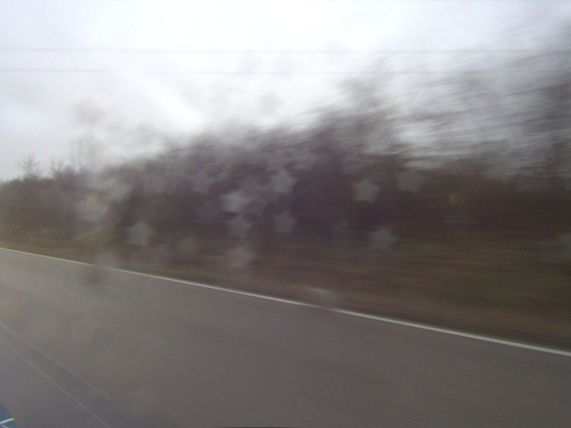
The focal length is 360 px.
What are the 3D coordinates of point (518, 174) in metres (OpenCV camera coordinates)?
(5.37, -0.88, 8.65)

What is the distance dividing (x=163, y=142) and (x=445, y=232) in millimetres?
14221

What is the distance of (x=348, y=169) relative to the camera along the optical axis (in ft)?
35.9

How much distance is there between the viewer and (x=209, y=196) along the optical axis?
15062mm

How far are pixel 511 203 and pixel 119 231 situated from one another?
16.9 meters

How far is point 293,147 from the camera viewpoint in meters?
13.3

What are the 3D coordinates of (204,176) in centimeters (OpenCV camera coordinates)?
(-359, -161, 1547)

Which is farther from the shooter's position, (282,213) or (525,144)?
(282,213)

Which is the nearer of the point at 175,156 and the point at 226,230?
the point at 226,230

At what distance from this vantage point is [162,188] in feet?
63.1

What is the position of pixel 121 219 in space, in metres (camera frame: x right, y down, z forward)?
(-9.37, 0.31, 19.67)

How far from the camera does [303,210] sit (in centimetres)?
1190

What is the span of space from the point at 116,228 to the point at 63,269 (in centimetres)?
939

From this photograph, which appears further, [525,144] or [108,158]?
[108,158]

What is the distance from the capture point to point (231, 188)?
1602cm

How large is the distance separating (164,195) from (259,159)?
608 cm

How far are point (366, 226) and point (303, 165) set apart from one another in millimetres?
3653

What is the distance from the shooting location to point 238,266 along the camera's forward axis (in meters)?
11.2

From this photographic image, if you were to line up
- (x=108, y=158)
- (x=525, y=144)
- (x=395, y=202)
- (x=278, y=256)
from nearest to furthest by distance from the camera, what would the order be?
(x=525, y=144), (x=395, y=202), (x=278, y=256), (x=108, y=158)

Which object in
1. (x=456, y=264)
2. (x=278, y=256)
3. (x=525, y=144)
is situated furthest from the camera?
(x=278, y=256)

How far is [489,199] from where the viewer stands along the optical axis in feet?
29.6

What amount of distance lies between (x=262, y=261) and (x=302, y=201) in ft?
7.98

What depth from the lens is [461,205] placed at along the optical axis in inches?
366
